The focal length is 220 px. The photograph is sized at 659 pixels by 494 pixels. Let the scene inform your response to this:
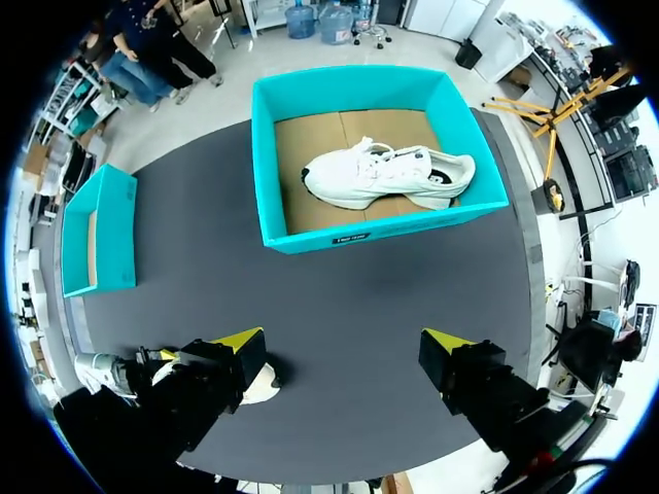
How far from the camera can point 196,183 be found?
14.93 inches

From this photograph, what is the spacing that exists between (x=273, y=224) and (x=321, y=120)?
27.3 centimetres

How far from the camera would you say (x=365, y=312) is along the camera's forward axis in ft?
1.259

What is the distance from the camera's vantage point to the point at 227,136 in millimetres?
391

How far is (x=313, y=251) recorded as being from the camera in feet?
1.264

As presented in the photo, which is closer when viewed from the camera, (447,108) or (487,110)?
(447,108)

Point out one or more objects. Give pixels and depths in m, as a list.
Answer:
- box [309,92]: 0.321 m
- white shoe [392,173]: 0.295 m

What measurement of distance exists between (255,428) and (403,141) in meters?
0.729

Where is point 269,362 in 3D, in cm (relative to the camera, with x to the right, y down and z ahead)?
(-14.5, 21.3, 36.5)

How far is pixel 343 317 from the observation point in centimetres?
38.1

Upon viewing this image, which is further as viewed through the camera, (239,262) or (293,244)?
(239,262)

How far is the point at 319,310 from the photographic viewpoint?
0.379 metres

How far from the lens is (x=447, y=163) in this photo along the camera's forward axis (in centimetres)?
33.3

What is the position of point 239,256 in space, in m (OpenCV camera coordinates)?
(-0.198, 0.006, 0.376)

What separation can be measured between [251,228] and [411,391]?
466 millimetres

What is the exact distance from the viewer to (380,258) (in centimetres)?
39.2

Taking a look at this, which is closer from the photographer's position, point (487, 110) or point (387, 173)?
point (387, 173)

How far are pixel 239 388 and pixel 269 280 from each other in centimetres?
31.8
